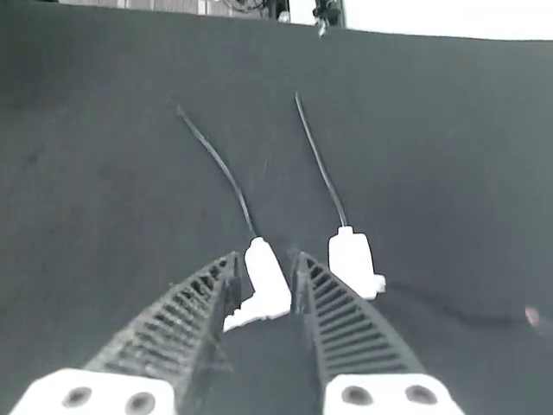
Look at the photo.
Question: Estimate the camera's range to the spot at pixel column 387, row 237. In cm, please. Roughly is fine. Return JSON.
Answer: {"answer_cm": 32}

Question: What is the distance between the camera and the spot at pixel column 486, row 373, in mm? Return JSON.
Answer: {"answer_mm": 309}

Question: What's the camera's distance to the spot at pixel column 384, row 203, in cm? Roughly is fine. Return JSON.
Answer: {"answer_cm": 33}

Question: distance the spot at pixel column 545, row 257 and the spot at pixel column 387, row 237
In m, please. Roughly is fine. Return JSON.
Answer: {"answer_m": 0.14}

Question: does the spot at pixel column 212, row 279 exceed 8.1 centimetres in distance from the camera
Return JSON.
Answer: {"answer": true}

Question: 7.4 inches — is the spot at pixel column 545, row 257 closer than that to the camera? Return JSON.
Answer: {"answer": false}

